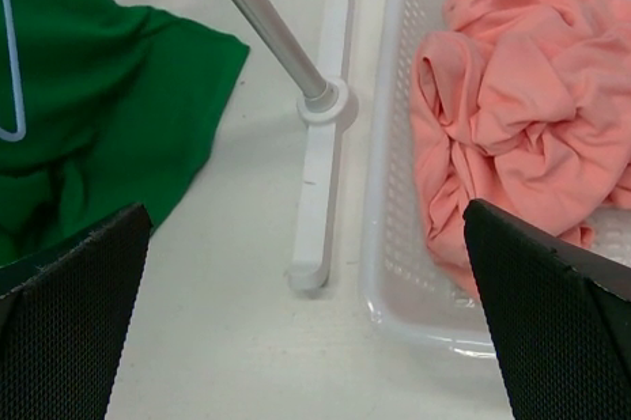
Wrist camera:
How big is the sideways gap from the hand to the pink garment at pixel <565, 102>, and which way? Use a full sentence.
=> For the fingers to line up with the pink garment at pixel <565, 102>, the hand should shift 177 millimeters right.
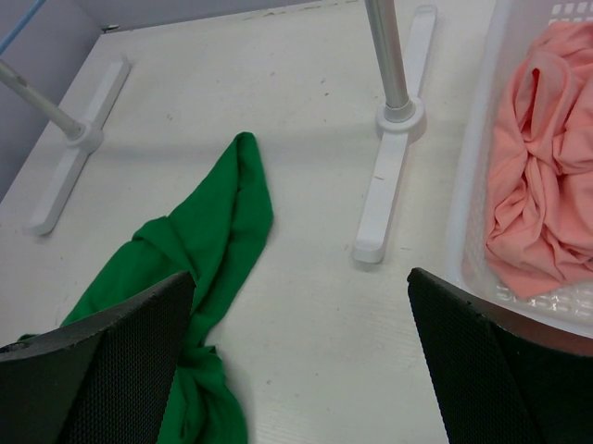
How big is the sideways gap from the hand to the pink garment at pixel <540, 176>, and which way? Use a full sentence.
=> For the fingers to line up with the pink garment at pixel <540, 176>, the hand should shift 201 millimeters right.
